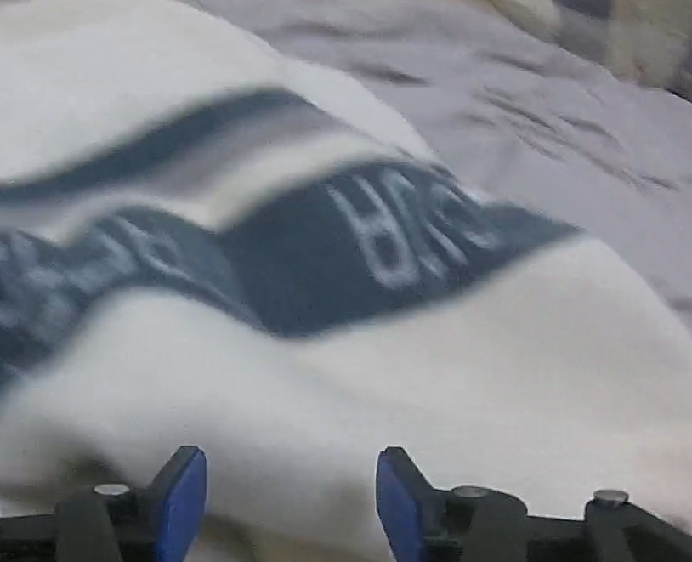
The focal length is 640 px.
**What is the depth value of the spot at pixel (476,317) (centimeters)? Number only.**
32.6

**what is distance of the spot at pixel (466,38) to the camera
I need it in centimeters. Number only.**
84.6

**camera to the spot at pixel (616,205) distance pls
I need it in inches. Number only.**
24.9

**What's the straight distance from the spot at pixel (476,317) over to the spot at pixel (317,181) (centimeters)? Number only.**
11.2

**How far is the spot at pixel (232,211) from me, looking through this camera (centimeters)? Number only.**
33.5

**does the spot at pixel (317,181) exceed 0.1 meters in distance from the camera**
yes

